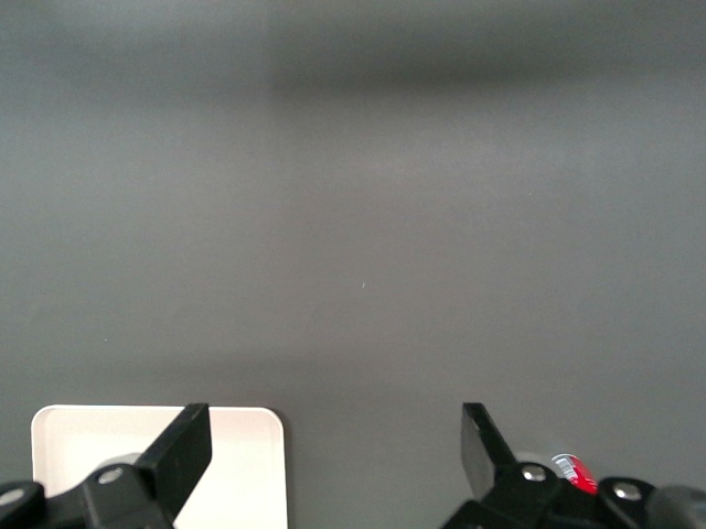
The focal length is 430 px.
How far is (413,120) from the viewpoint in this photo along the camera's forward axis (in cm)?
58.4

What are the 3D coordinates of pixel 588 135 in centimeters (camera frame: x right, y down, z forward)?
(31.5, -17.8, 57.6)

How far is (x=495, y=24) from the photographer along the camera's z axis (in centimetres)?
57.2

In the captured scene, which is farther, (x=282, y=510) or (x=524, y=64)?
(x=282, y=510)

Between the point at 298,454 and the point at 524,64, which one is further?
the point at 298,454

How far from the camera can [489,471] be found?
10.3 cm

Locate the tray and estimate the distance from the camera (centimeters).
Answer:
(248,464), 62.7 centimeters

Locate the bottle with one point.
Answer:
[573, 473]

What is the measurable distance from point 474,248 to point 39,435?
706 millimetres

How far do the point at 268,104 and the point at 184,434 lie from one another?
54.8 cm

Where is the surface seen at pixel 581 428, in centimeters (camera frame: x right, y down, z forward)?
(32.1, 23.4, 60.4)

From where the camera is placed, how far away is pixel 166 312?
0.62m

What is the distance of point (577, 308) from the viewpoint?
592mm

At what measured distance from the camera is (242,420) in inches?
24.55

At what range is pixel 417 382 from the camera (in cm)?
60.8

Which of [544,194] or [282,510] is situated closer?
[544,194]

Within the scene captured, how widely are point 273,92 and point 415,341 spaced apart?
1.321ft

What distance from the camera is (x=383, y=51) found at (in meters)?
0.58

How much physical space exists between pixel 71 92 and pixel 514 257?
2.203 feet
